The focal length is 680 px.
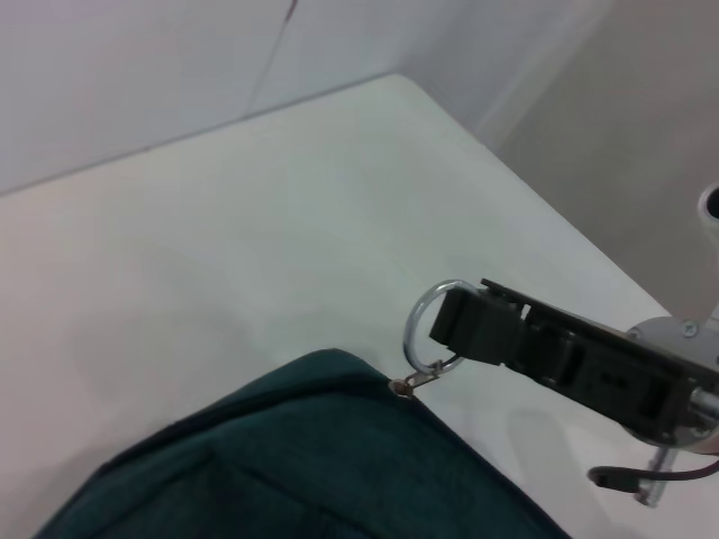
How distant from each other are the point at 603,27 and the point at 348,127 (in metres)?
0.821

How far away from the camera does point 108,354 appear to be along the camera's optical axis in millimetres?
420

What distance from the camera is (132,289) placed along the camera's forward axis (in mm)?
454

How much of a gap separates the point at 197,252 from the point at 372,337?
5.78 inches

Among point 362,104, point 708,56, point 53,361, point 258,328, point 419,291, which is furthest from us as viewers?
point 708,56

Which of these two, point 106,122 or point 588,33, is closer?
point 106,122

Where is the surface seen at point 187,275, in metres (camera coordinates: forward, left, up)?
(0.481, 0.116, -0.002)

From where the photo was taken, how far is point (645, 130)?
1311 millimetres

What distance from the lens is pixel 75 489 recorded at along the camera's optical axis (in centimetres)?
36.6

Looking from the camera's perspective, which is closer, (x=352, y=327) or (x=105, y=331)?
(x=105, y=331)

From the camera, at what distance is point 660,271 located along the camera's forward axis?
1.426 m

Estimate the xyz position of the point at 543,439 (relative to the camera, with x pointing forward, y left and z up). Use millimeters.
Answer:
(547, -151, -133)

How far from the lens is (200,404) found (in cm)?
42.8

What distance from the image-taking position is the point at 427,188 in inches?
26.70

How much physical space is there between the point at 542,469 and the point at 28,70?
1.450ft

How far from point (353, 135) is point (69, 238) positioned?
1.006 feet

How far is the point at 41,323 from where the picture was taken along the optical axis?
0.410 m

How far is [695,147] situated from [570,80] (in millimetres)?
266

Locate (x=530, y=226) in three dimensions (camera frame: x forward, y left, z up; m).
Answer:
(0.725, -0.188, 0.049)

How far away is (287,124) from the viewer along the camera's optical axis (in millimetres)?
627

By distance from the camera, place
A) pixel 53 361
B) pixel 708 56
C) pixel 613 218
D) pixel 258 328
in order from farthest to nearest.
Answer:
pixel 613 218 → pixel 708 56 → pixel 258 328 → pixel 53 361

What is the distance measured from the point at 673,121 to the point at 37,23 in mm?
1192

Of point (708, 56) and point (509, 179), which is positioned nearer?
point (509, 179)
